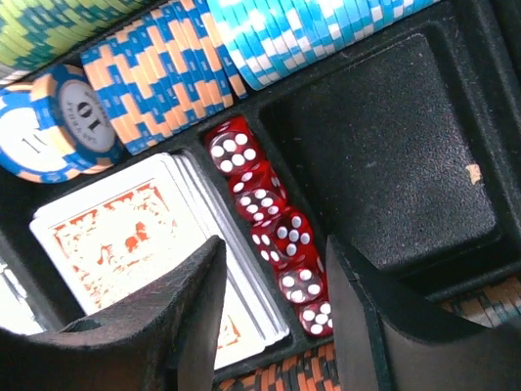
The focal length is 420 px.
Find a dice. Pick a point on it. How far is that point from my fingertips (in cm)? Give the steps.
Where the fingertips would meet: pixel (278, 243), depth: about 14.9 cm
Dice: pixel (233, 147), depth: about 15.4 cm
Ahead = object depth - fingertip depth = 15.4 - 14.9 = 0.5 cm
Right of the fingertips: about -1.7 cm
Down from the fingertips: about -3.4 cm
Total distance = sqrt(ahead^2 + right^2 + down^2) = sqrt(0.5^2 + (-1.7)^2 + (-3.4)^2) = 3.8 cm
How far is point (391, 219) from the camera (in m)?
0.18
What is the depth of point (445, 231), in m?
0.18
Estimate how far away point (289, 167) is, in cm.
16.5
